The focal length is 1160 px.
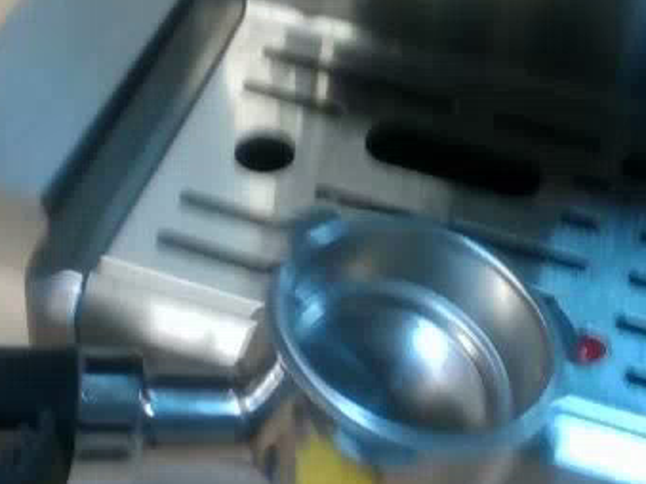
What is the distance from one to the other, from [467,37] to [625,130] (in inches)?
2.35

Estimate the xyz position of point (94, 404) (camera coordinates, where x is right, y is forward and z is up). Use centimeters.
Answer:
(-4.5, 23.5, -3.2)

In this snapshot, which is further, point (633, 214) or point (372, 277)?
point (633, 214)

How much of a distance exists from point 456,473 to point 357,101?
16.4cm

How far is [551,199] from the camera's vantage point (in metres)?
0.348

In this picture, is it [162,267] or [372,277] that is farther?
[162,267]

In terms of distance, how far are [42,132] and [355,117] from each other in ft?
0.325

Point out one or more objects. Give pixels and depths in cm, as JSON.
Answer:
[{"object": "metal cup", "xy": [403, 351], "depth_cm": 27.5}, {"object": "holder", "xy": [183, 399], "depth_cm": 24.6}]

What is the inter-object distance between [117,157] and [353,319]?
12.6cm

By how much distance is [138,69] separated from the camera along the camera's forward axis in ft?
1.299

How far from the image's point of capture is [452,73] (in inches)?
14.96

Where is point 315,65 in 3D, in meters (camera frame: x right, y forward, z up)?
(-0.002, 0.385, 0.058)

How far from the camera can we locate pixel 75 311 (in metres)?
0.339

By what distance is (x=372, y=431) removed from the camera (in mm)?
230

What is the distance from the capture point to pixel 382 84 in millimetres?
378

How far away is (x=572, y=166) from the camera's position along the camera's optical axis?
355 mm

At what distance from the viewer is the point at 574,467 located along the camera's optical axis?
301 millimetres
